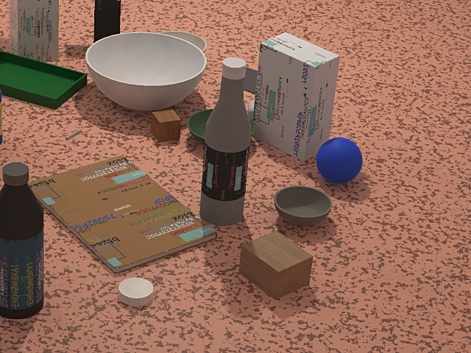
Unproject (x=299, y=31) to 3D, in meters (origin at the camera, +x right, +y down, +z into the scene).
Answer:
(0.114, -0.260, 2.276)

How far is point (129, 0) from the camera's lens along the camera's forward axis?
233.4 cm

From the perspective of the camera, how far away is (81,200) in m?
1.727

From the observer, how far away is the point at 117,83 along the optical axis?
1903 millimetres

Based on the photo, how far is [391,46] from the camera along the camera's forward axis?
2251 mm

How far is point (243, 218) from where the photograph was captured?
173.8 centimetres

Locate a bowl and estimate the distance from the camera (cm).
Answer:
(302, 205), 176.5 cm

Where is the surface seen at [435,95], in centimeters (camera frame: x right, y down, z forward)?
(33.0, -13.4, 210.1)

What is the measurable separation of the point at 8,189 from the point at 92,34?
2.636ft

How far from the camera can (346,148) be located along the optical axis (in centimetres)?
179.7

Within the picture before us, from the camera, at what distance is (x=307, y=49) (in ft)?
6.060

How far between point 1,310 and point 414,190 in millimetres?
644

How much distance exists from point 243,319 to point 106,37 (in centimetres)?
66.1

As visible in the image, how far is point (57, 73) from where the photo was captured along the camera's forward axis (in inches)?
80.61

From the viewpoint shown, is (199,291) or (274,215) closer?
(199,291)

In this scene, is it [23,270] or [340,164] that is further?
[340,164]

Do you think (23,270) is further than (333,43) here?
No

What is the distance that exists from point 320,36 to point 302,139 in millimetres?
446

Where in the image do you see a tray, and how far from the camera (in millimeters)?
(38, 81), 2027 millimeters
